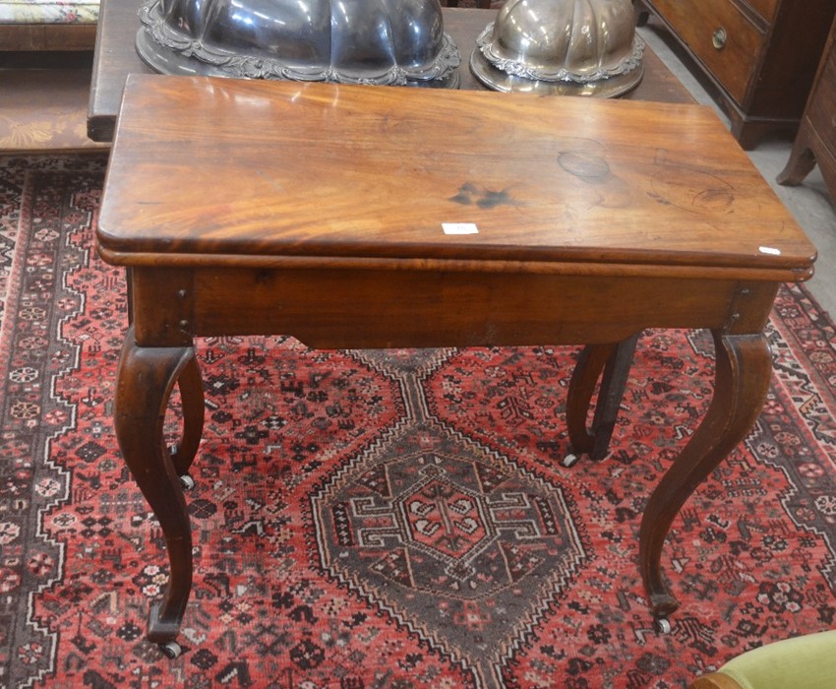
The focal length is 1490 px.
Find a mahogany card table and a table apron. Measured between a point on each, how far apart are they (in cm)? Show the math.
Mahogany card table: at (432, 252), depth ≈ 182.8 cm
Table apron: at (434, 307), depth ≈ 190.6 cm
Gap in the image plane ≈ 6.6 cm
Depth gap = 190.6 - 182.8 = 7.8 cm
Straight-line distance = sqrt(gap in the image plane^2 + depth gap^2) = sqrt(6.6^2 + 7.8^2) = 10.2 cm
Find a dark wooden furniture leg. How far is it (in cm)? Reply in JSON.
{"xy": [158, 463], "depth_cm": 199.0}
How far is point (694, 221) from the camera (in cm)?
193.9
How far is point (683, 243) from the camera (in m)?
1.89
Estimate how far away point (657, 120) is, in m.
2.19
